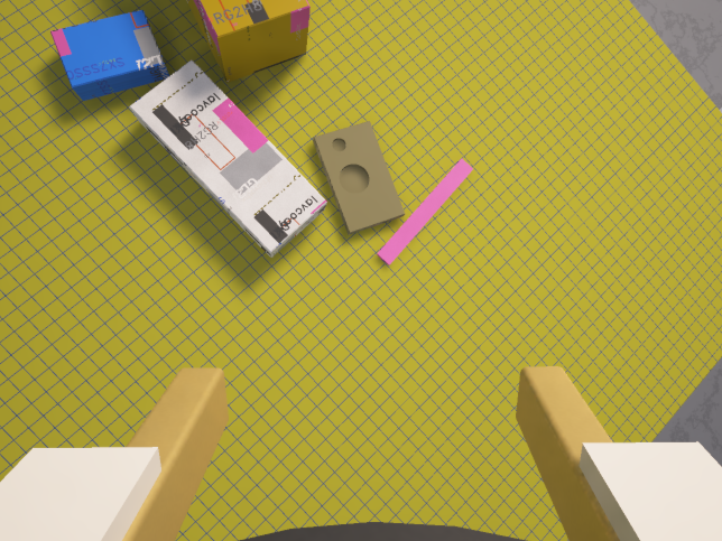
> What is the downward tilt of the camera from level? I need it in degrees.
Roughly 79°.
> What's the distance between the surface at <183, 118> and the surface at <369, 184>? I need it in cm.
Roughly 13.7 cm.
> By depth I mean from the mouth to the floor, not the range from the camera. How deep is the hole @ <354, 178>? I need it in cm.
Roughly 0.4 cm.
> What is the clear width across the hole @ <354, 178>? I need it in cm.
Roughly 2.3 cm.
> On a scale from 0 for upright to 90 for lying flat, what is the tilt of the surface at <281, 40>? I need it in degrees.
Roughly 0°.
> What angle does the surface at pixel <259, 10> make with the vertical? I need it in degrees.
Roughly 90°.
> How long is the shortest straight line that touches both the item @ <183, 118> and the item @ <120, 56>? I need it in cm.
Roughly 1.2 cm.
